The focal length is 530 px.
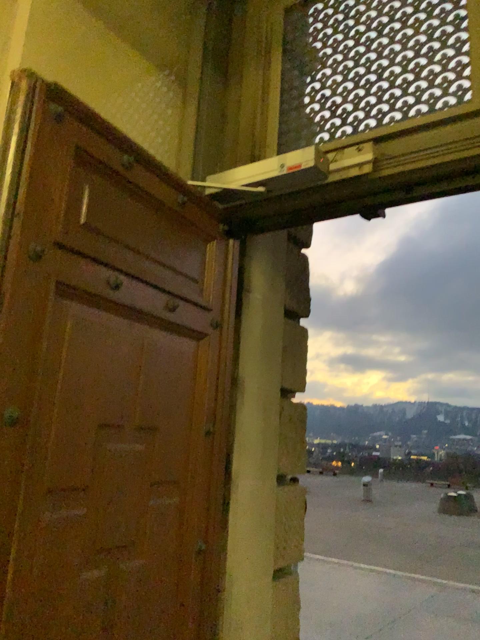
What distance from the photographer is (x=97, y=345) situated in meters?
1.94

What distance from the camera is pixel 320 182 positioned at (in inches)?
103

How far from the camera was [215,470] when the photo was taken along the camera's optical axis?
2572 millimetres

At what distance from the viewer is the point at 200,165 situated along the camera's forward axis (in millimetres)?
3082

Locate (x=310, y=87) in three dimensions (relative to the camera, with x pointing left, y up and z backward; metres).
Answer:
(-0.39, 1.25, -2.95)

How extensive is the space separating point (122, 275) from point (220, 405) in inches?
35.6

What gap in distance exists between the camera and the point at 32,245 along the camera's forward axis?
1704 mm

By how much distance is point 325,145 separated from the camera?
260 cm

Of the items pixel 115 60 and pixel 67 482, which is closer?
pixel 67 482

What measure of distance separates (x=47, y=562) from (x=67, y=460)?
318 mm

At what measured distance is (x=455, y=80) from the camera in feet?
8.05

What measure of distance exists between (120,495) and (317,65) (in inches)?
95.9

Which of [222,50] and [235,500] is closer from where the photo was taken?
[235,500]

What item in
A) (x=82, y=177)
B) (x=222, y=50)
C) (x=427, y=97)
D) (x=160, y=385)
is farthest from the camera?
(x=222, y=50)

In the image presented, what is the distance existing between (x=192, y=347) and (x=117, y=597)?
106 centimetres

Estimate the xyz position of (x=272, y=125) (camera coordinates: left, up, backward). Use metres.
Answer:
(-0.19, 1.06, -3.00)

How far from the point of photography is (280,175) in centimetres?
262

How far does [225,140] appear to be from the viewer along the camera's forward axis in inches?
121

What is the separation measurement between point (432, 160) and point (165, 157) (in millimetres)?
1552

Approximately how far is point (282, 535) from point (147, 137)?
2.42 m

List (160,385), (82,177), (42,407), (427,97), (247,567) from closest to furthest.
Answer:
1. (42,407)
2. (82,177)
3. (160,385)
4. (427,97)
5. (247,567)

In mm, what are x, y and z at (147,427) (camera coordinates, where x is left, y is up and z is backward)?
(375, -468, -2178)

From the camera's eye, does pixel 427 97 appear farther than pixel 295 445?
No
